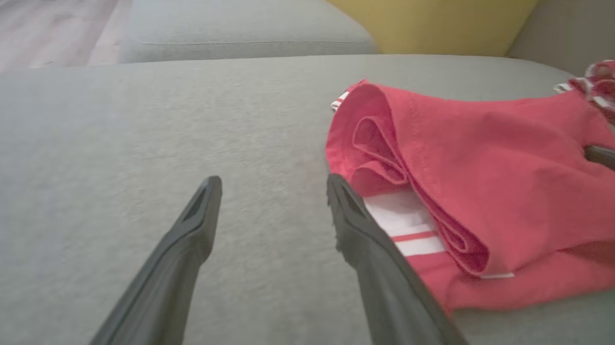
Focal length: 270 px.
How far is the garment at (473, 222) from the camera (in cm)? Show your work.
Physical size ≈ 11.5 cm
Edges: (473, 101), (473, 308)
Size in the image = 308 − 101 = 207 px
Distance = focal length × physical size ÷ size in the image = 270 × 11.5 ÷ 207 = 15.0 cm
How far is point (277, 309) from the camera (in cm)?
12.5
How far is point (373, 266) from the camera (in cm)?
7.0
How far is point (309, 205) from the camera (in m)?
0.17
